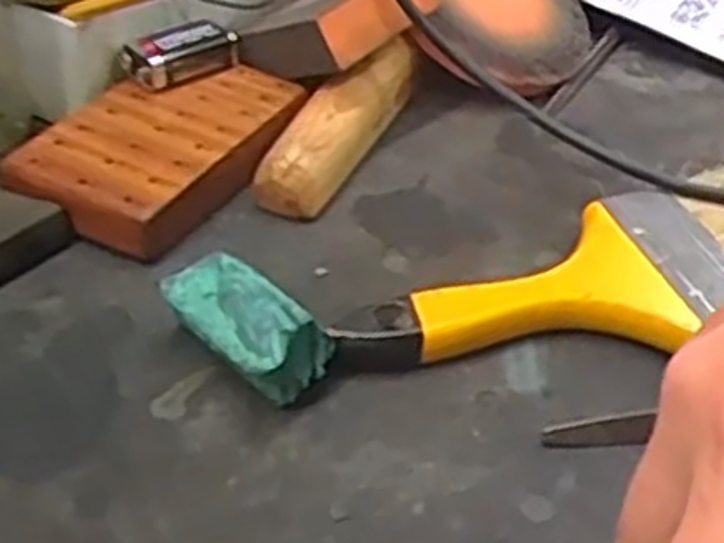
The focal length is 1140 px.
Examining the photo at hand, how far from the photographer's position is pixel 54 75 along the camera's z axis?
54.6 cm

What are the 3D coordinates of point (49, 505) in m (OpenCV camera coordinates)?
(-0.100, 0.075, 0.376)

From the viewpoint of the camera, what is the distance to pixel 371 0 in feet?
1.679

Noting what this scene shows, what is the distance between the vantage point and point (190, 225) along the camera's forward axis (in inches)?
19.18

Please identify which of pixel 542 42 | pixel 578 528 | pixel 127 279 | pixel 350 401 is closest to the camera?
pixel 578 528

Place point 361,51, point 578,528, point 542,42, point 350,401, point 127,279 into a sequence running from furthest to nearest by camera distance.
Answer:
point 542,42 > point 361,51 > point 127,279 > point 350,401 > point 578,528

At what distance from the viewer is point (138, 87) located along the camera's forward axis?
0.531 meters

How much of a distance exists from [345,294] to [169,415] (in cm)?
9.5

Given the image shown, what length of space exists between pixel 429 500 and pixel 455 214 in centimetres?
16.8

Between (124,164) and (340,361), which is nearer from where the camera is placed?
(340,361)

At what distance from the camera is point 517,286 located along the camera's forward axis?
1.450ft

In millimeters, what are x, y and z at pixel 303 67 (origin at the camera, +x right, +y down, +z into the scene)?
(-27, -96, 539)

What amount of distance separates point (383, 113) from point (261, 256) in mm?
105

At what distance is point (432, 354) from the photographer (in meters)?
0.425

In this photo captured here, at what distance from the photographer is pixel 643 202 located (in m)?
0.486

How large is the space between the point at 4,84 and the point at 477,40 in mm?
228

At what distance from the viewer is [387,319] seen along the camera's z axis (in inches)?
17.08

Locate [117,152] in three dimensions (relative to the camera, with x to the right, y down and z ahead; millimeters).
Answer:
(-103, -50, 489)

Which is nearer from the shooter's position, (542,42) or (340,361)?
(340,361)

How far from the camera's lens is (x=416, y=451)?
394 mm

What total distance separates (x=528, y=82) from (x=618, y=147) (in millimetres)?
57

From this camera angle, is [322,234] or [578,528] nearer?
[578,528]

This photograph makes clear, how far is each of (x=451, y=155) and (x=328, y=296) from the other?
0.385ft
